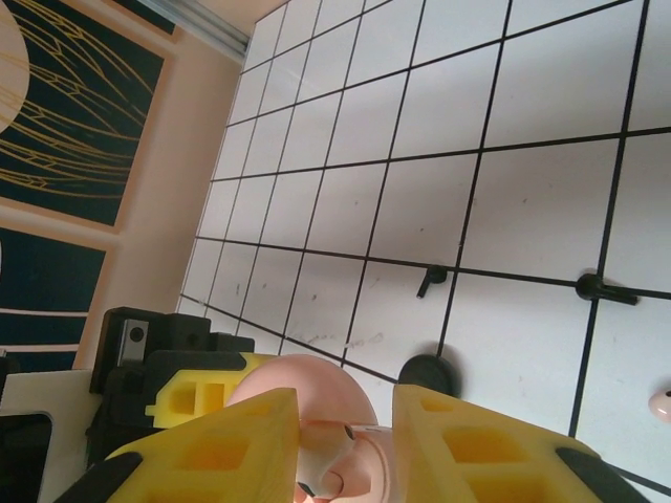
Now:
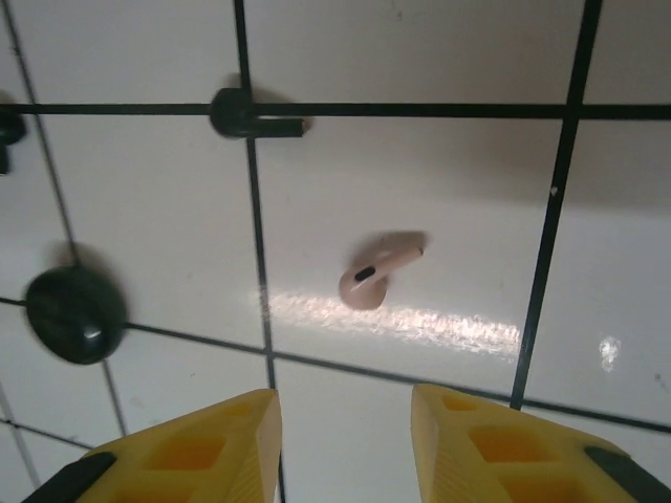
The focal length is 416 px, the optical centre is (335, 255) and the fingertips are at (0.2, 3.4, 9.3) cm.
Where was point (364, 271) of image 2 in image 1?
out of view
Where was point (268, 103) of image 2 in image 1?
[611, 285]
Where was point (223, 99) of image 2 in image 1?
[585, 278]
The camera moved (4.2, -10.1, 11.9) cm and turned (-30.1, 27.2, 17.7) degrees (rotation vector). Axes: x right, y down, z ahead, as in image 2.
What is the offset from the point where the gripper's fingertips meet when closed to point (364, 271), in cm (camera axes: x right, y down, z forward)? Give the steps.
Same point in image 1: out of view, so can't triangulate
Estimated depth ≈ 13.8 cm
Right of the camera = (x - centre x) × depth / focal length = (364 - 335) × 13.8 / 416 = 1.0 cm
Down from the camera = (y - centre y) × depth / focal length = (271 - 255) × 13.8 / 416 = 0.5 cm
From the fingertips = (right, down, depth) - fingertips = (1.0, 0.5, 13.8) - (0.2, 3.4, 9.3) = (0.8, -2.9, 4.5) cm
Between the fingers? no
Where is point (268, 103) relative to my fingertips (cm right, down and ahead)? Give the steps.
Same point in image 1: (611, 285)
Lens distortion: too large to triangulate
Estimated depth ≈ 13.8 cm
Right of the camera = (x - centre x) × depth / focal length = (268 - 335) × 13.8 / 416 = -2.2 cm
Down from the camera = (y - centre y) × depth / focal length = (103 - 255) × 13.8 / 416 = -5.0 cm
From the fingertips = (right, down, depth) - fingertips = (-2.2, -5.0, 13.8) - (0.2, 3.4, 9.3) = (-2.4, -8.4, 4.5) cm
Between the fingers? no
